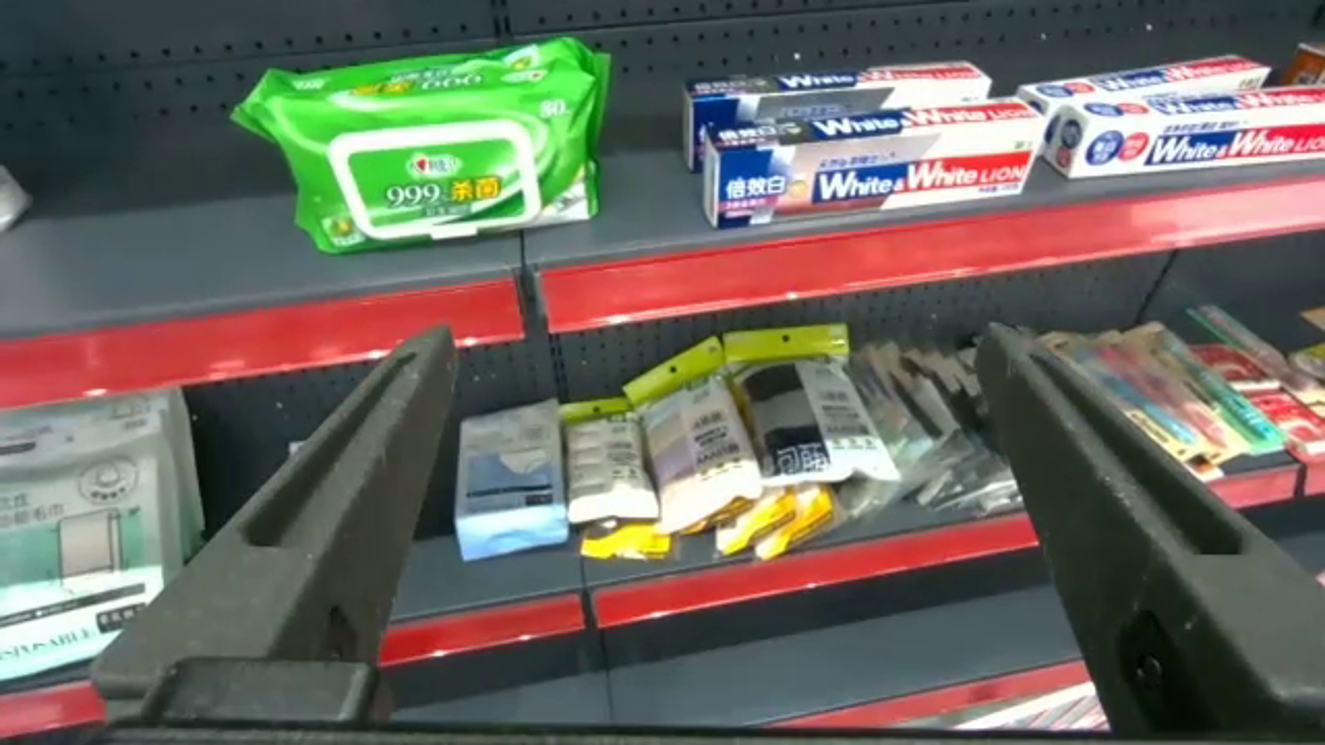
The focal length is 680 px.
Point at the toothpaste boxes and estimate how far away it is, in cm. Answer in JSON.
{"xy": [870, 168], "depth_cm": 42.9}
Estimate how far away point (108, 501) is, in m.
0.688
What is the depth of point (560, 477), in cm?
74.0
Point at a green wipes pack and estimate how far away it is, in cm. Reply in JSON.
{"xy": [425, 143], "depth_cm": 38.5}
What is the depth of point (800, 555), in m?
0.692
